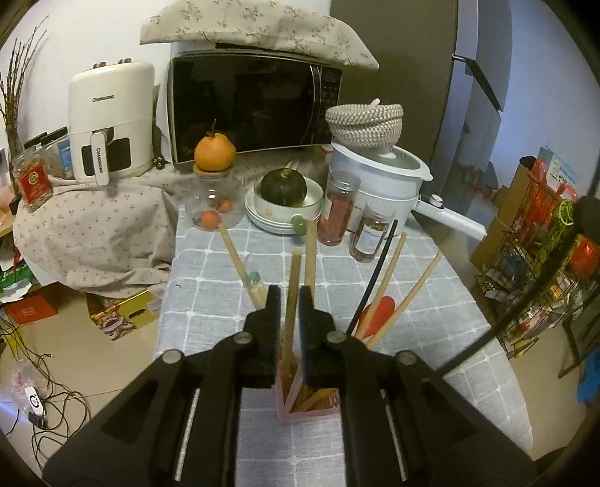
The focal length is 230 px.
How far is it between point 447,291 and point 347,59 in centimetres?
61.1

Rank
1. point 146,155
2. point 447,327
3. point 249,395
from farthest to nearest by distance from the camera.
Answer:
point 146,155 > point 447,327 > point 249,395

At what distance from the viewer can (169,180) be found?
18.78 inches

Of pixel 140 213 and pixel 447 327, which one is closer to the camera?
pixel 447 327

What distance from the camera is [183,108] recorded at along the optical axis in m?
0.38

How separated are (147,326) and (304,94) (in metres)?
0.79

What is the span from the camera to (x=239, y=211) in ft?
1.66

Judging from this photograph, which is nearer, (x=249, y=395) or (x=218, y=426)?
(x=218, y=426)

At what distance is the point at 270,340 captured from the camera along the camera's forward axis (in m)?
0.08

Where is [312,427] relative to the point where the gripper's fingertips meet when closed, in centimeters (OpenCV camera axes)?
(2.7, 19.4, 7.2)

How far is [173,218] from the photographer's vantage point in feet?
1.65

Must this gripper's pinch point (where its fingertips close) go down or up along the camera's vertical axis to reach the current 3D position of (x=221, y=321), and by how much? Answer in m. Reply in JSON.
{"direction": "down", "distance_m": 0.090}

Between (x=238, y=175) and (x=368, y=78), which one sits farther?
(x=368, y=78)

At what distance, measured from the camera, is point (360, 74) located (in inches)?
25.54

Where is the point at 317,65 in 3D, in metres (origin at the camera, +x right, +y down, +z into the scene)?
(0.070, -0.430, 0.463)

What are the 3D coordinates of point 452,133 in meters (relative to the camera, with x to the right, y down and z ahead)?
(0.443, -0.280, 0.467)

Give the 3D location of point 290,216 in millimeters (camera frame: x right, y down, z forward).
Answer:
(1, -37, 437)

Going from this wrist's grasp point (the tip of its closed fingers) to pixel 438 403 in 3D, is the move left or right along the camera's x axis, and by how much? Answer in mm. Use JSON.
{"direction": "right", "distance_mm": 42}

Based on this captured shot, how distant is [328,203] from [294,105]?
0.926ft

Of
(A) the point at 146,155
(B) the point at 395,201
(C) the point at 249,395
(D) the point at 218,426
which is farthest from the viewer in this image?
(A) the point at 146,155

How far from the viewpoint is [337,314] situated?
13.52 inches

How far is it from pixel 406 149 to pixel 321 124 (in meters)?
0.28

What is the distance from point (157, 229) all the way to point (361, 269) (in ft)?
1.54

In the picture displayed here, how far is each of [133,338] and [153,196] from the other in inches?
16.95

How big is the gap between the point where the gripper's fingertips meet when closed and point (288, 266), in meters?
0.28

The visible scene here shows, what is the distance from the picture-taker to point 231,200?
480mm

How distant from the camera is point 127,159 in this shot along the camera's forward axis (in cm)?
41.1
